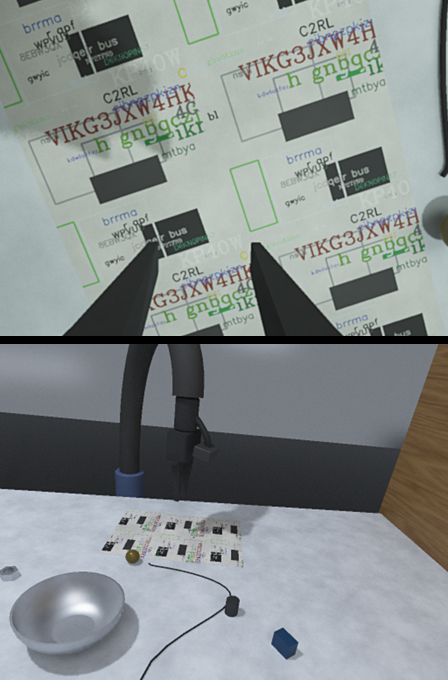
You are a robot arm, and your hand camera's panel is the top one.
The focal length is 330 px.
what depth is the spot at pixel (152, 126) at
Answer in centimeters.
18.7 centimeters
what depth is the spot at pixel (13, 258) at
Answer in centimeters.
19.6 centimeters
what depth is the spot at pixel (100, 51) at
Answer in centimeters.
17.7 centimeters
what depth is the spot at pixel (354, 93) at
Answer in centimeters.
19.4 centimeters
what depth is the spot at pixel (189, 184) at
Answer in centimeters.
19.6 centimeters
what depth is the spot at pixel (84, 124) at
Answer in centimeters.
18.4 centimeters
